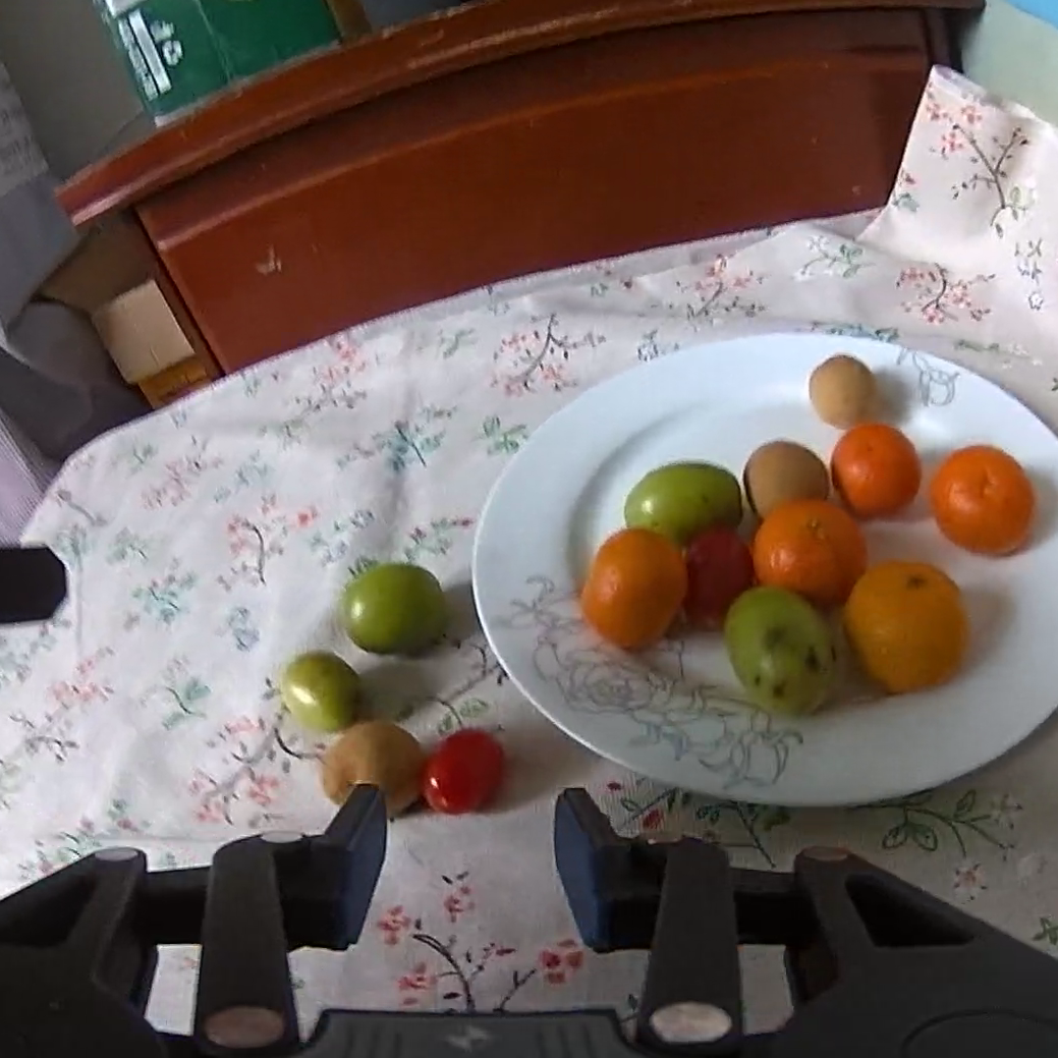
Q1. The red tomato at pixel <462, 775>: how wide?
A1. 2.1 cm.

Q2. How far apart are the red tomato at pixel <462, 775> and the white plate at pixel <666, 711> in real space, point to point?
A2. 5.5 cm.

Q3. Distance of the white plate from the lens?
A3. 18.9 cm.

